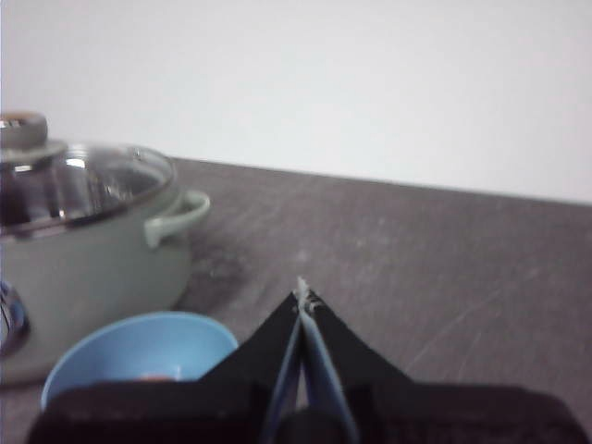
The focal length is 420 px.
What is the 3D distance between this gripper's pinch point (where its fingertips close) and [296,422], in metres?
0.056

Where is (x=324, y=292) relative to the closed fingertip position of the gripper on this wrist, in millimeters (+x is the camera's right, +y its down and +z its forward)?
(23, 54, 328)

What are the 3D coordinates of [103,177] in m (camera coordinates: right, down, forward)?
(-0.215, -0.047, 0.451)

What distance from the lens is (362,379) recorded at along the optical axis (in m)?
0.080

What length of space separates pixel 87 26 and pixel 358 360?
994mm

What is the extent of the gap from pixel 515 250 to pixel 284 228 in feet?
1.033

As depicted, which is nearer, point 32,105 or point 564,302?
point 564,302

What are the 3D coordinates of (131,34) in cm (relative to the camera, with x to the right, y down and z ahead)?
(-34.3, -37.3, 83.9)

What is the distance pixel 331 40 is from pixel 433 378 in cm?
59.4

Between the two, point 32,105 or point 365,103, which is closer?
point 365,103

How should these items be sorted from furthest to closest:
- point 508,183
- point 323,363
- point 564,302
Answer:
point 508,183, point 564,302, point 323,363

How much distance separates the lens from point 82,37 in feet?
2.865

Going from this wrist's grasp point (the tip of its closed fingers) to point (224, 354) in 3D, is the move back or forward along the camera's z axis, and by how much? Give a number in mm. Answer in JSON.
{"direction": "forward", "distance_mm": 174}

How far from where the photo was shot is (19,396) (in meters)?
0.321

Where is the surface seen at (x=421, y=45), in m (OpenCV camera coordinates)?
(0.195, -0.290, 0.693)

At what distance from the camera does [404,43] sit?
0.698 metres

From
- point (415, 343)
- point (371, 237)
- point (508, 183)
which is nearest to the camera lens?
point (415, 343)

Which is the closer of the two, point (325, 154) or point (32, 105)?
point (325, 154)

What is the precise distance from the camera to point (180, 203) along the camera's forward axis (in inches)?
14.84

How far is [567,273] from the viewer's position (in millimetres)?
504

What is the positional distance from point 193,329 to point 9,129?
216 mm

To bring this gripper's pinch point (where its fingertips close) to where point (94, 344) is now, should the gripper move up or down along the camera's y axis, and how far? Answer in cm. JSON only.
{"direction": "down", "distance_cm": 6.3}

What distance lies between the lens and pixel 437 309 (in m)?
0.435

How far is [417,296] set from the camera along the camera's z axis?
45.6 centimetres

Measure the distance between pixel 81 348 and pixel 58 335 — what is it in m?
0.028

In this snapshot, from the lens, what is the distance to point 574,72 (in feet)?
2.096

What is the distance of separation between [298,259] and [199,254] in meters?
0.127
